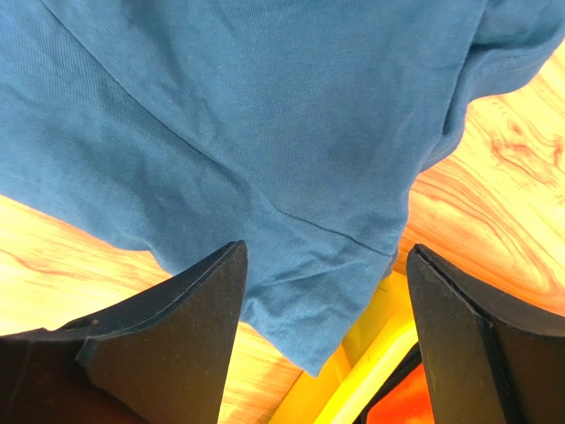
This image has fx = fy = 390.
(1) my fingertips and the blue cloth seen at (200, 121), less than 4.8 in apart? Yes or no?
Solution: yes
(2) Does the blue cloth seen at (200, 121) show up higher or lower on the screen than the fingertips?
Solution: higher
